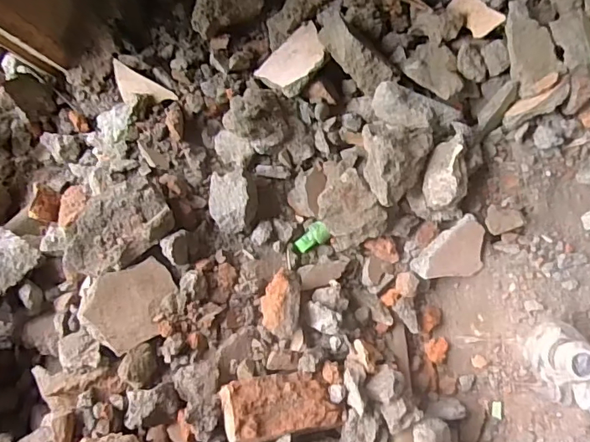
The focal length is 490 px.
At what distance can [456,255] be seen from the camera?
0.440 m

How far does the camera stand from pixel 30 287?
1.396 ft

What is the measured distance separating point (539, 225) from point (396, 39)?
8.38 inches

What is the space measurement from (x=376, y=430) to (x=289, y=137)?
267 millimetres

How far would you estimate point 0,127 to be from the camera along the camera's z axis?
49.7cm

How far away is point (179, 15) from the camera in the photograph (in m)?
0.462

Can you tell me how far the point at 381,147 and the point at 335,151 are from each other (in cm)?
7.1

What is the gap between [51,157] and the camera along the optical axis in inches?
19.47

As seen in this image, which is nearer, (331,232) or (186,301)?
(186,301)

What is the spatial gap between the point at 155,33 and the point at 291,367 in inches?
12.90

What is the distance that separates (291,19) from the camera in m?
0.466

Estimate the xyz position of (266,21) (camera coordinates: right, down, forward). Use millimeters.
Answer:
(-28, -195, 482)

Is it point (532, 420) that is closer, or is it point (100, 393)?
point (100, 393)

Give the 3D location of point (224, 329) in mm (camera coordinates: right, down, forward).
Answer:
(-60, 93, 422)

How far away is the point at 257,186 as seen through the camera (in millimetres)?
466

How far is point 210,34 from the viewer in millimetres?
456

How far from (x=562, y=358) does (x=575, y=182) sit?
172 millimetres

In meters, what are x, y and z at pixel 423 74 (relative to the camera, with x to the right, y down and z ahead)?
(0.113, -0.130, 0.435)

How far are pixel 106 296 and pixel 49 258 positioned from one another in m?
0.086

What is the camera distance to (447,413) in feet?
1.441

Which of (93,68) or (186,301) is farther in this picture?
(93,68)
